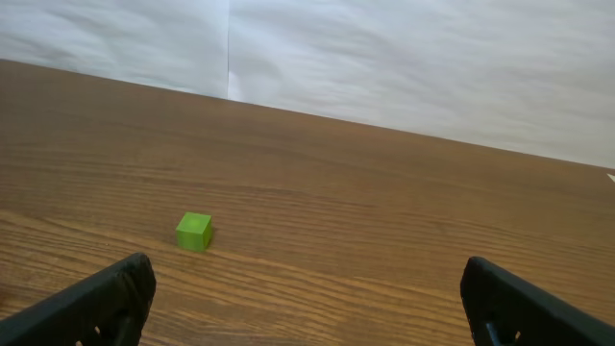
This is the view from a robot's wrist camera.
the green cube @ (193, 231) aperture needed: 3.6 cm.
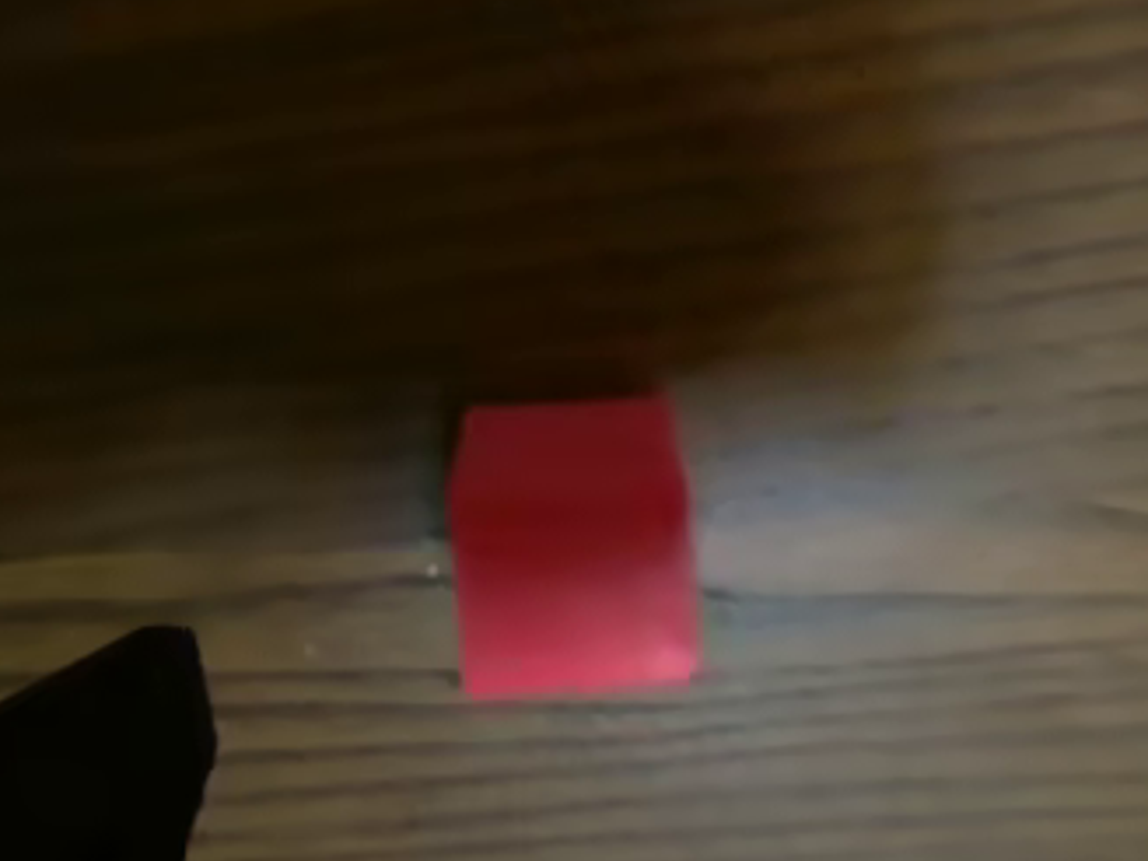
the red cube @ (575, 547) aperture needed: 2.6 cm.
